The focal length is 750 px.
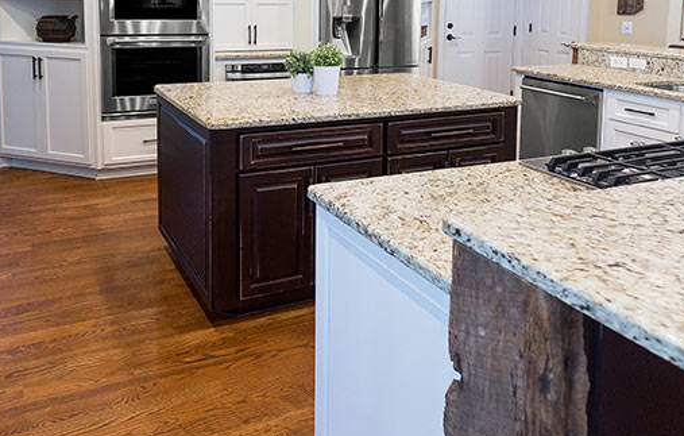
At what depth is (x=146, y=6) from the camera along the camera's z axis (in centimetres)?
518

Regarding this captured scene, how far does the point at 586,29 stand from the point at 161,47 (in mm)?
4150

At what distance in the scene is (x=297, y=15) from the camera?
20.1 feet

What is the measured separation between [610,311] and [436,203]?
102 centimetres

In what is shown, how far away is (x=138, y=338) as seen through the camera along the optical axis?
298cm

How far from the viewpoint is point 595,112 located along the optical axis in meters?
4.11

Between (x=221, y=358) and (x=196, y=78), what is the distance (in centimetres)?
308

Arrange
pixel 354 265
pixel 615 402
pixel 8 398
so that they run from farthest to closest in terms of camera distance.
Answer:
pixel 8 398, pixel 354 265, pixel 615 402

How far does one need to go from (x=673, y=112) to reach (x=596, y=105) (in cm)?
52

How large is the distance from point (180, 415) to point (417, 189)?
46.1 inches

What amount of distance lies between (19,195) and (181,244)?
6.64 feet

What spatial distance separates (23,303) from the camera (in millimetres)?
3267

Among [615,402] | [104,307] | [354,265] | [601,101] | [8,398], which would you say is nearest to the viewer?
[615,402]

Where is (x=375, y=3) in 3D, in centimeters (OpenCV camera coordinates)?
(28, -175, 602)

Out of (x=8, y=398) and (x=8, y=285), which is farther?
(x=8, y=285)

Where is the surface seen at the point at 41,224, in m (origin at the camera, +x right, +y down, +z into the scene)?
(-1.74, 0.04, 4.30)

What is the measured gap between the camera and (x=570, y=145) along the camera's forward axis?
432 centimetres

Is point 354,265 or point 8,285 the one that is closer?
point 354,265

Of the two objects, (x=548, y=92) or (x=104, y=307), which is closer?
(x=104, y=307)

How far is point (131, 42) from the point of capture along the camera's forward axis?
517cm

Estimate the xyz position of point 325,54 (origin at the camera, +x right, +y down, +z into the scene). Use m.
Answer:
(-0.07, -0.74, 3.34)

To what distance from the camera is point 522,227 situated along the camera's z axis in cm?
97

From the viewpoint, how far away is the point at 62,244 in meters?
3.99
